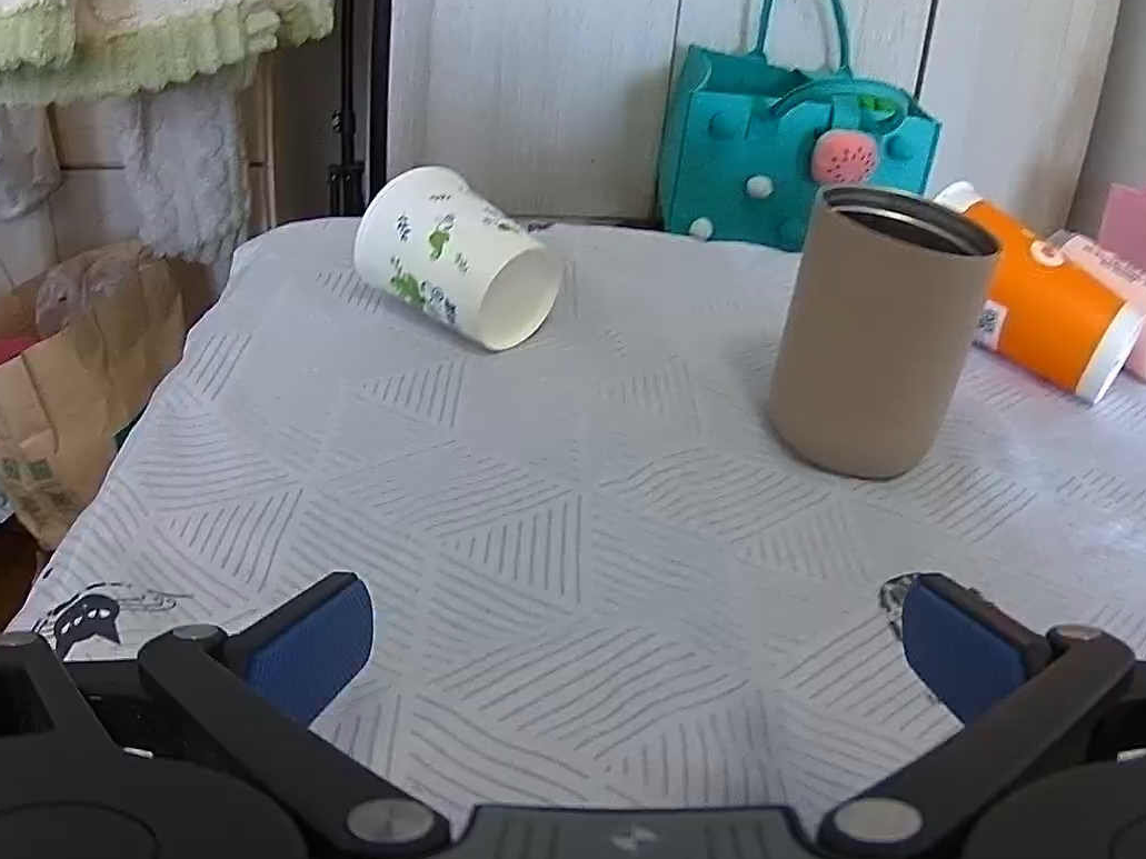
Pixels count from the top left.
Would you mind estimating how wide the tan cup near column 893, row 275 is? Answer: 7.1 centimeters, roughly.
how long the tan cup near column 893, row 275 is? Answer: I'd put the tan cup near column 893, row 275 at 11.4 centimeters.
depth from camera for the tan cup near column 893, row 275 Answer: About 27.9 centimeters.
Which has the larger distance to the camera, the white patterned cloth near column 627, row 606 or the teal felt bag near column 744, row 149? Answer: The teal felt bag, by depth.
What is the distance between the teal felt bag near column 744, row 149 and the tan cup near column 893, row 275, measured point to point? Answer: roughly 60.1 centimeters
